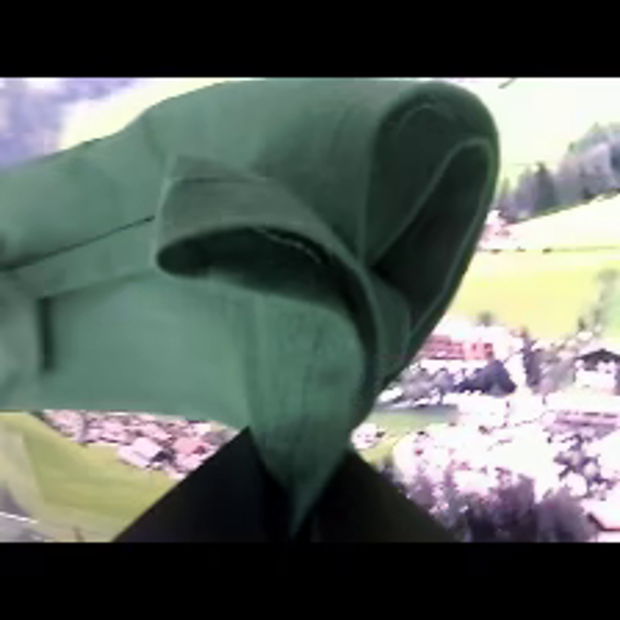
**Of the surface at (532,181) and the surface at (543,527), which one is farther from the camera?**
surface at (543,527)

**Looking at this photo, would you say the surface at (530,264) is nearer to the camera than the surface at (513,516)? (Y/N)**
Y

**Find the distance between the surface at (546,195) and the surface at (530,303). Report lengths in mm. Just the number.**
53

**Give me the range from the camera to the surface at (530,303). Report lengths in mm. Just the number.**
313

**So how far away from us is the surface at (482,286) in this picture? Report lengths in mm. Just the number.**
323

